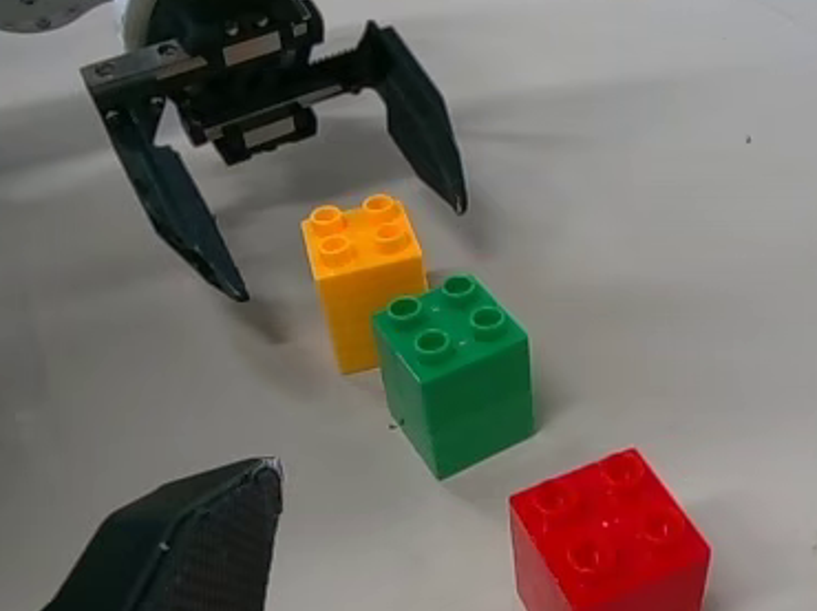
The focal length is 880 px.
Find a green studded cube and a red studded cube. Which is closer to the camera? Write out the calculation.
Green studded cube: pixel (453, 356), depth ≈ 21.8 cm
Red studded cube: pixel (610, 554), depth ≈ 17.1 cm
Compare the depths: 17.1 < 21.8
Closer to the camera: red studded cube
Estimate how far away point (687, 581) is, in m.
0.178
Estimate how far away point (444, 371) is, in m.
0.215
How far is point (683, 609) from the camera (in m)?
0.185
